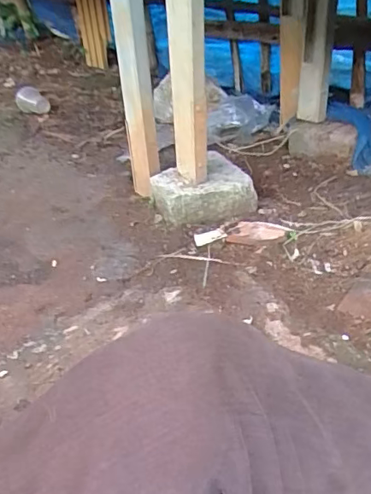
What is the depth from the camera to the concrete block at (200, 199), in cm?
120.5
